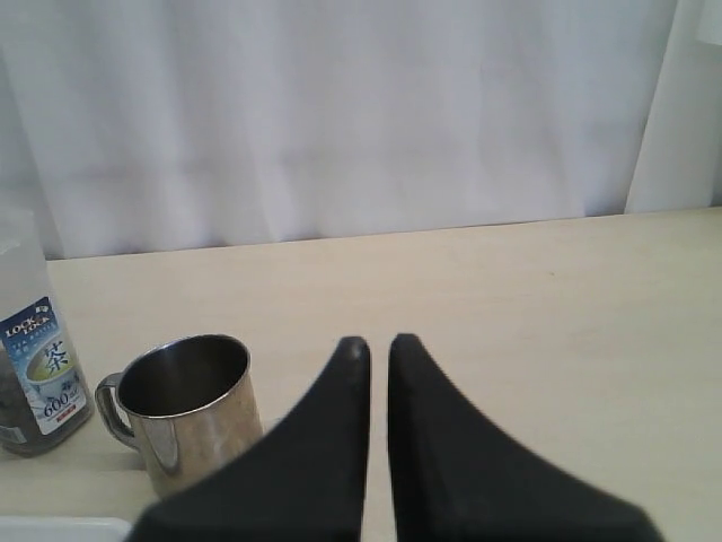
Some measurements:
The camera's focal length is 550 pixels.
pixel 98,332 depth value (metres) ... 0.563
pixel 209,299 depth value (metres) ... 0.602
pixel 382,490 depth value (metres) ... 0.355
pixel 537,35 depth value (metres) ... 0.609
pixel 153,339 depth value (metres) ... 0.540
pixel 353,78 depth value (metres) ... 0.628
